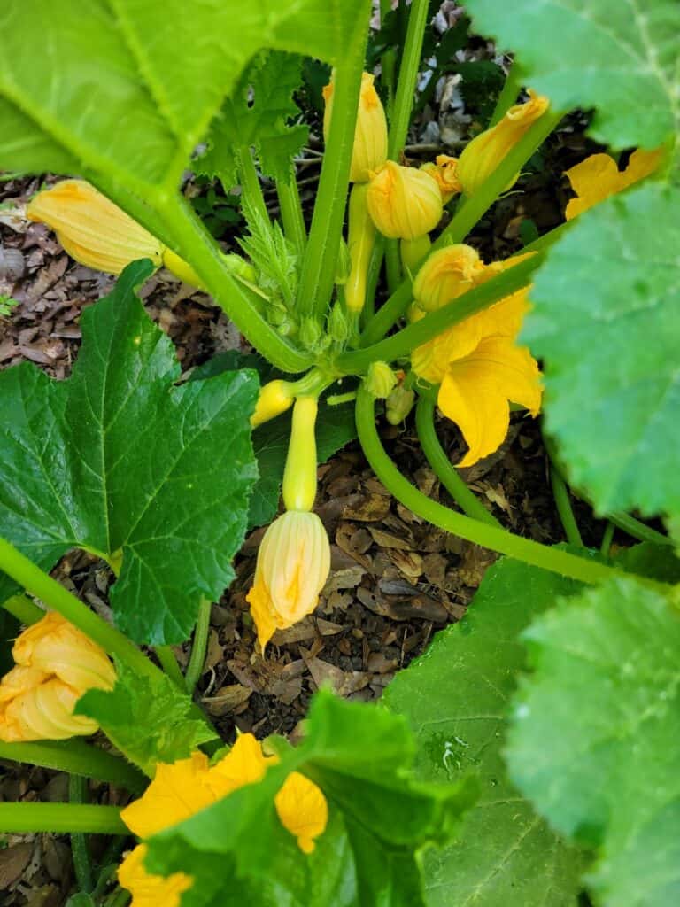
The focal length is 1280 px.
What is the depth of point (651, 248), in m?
0.616
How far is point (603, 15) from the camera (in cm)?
62.4
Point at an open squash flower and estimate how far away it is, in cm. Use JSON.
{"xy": [475, 350], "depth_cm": 86.7}
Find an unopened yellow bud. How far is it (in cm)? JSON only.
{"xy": [289, 572], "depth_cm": 82.9}
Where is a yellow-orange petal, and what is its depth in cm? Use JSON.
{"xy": [489, 392], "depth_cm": 85.5}
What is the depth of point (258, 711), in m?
0.959
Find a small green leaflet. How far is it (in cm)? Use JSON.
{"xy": [146, 719], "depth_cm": 76.7}
